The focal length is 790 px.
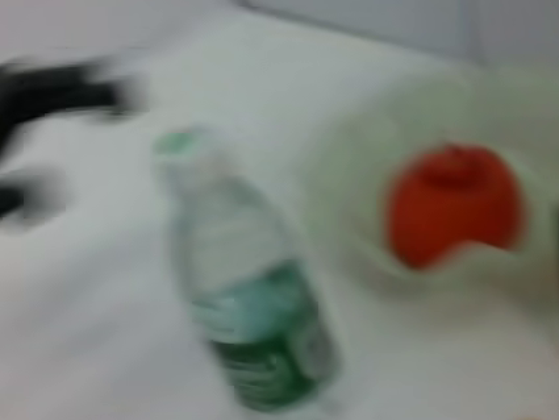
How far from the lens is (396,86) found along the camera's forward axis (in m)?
0.73

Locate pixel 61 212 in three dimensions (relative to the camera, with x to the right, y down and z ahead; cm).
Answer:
(-19.4, 0.2, 72.7)

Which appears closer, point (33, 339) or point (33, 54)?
point (33, 339)

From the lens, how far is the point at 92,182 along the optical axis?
76.0cm

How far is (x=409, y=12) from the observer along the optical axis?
740 millimetres

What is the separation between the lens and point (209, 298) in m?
0.37

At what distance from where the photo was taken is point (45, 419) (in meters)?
0.51

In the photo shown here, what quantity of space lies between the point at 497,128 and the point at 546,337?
0.19m

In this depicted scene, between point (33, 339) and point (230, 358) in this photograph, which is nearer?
point (230, 358)

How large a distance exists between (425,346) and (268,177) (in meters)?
0.26

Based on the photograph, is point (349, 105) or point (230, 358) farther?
point (349, 105)

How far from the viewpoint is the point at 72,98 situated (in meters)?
0.43

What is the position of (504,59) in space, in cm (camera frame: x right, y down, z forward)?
(19.1, -12.8, 66.8)

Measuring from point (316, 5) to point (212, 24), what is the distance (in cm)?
16.7

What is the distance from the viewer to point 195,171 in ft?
1.17

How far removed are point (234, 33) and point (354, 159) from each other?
0.48m

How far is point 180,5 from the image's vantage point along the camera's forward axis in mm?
952
